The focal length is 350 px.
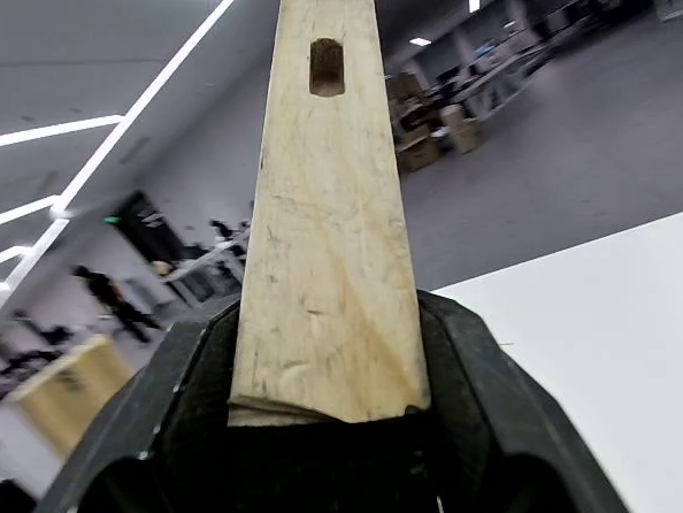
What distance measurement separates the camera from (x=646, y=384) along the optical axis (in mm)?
252

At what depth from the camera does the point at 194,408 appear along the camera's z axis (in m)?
0.06

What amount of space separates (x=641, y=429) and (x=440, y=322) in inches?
10.34

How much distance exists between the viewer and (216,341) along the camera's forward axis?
6.5 cm

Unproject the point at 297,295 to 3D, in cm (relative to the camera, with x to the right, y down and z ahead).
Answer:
(-0.9, 0.8, 7.3)

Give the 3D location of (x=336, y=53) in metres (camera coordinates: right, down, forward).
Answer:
(-0.002, -0.063, 0.113)

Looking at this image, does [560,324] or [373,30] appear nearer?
[373,30]

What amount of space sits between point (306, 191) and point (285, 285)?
2.6cm

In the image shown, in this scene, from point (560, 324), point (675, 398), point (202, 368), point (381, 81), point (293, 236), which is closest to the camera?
point (202, 368)

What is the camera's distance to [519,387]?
0.182ft

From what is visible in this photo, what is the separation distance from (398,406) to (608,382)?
0.29m

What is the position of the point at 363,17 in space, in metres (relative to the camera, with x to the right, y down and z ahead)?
(0.007, -0.077, 0.119)

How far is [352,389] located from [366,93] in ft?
0.27

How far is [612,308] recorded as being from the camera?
1.085 feet

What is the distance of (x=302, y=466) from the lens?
61 mm

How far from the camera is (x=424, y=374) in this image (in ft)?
0.22

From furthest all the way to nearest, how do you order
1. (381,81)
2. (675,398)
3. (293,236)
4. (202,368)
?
(675,398) > (381,81) > (293,236) > (202,368)

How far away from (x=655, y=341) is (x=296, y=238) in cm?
33.5

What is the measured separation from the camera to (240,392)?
0.07m

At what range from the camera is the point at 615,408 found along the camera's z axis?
0.815ft

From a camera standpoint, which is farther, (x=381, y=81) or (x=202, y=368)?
(x=381, y=81)

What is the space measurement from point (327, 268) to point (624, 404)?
288 millimetres

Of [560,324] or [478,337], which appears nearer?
[478,337]
